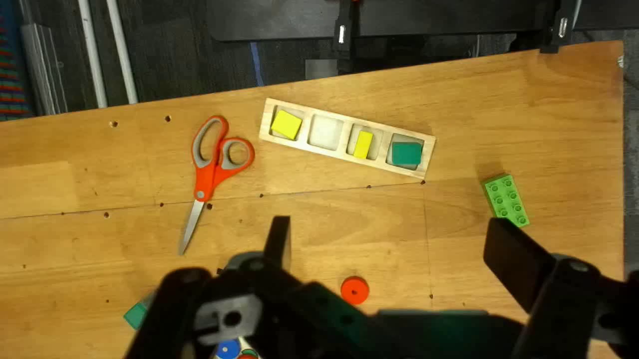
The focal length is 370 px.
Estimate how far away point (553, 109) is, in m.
0.43
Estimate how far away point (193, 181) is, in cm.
50.8
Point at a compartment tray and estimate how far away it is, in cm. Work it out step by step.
Pixel: (343, 146)
Edge pixels: (262, 119), (430, 158)
Apparent size = √((430 - 262)² + (158 - 119)²) = 172 px
True size ≈ 21.9 cm
Depth = focal length · true size / apparent size = 370 · 21.9 / 172 = 47.1 cm
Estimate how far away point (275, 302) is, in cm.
9.5
